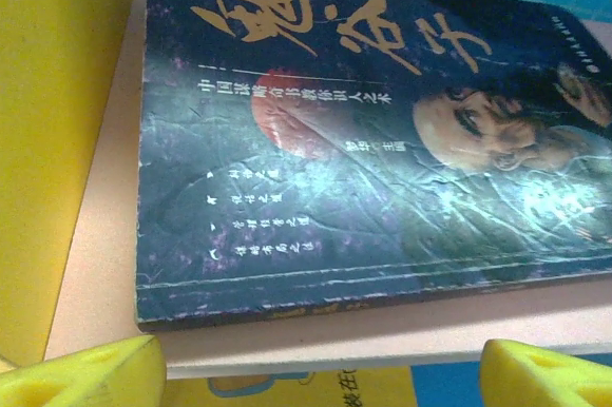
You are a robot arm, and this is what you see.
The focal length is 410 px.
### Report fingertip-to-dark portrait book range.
77mm

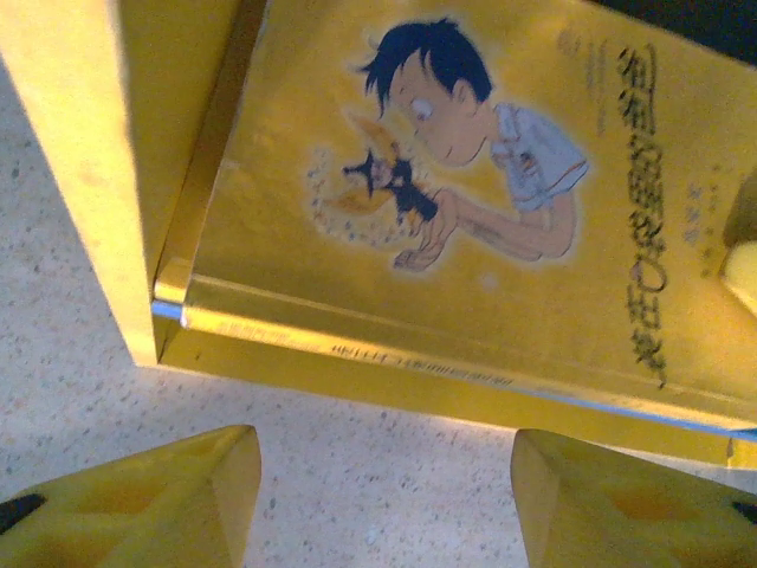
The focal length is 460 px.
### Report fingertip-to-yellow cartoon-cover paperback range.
90mm

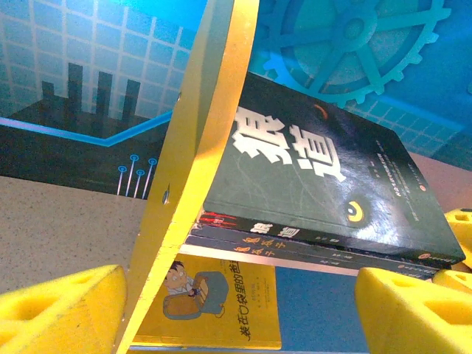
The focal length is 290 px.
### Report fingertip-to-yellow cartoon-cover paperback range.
353mm

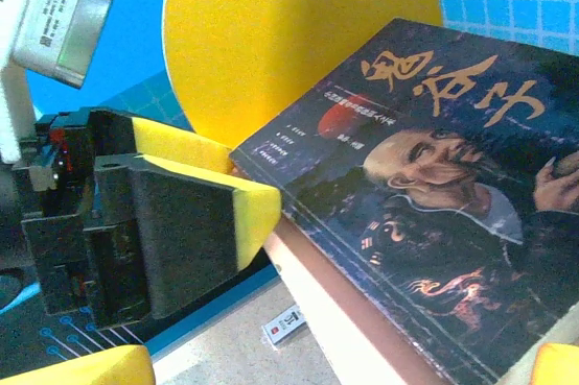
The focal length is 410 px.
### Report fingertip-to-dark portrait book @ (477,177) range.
92mm

